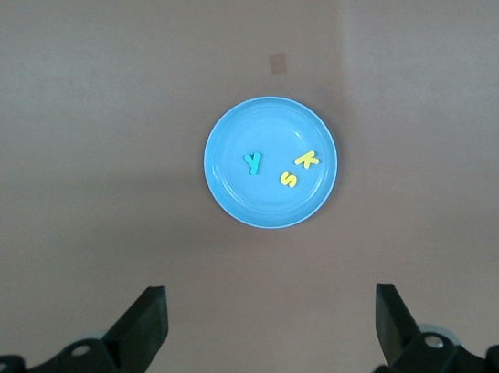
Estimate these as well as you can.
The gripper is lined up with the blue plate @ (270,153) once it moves three centimetres to the left and four centimetres up.
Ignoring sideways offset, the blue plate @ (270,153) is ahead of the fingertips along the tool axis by thirty-eight centimetres.
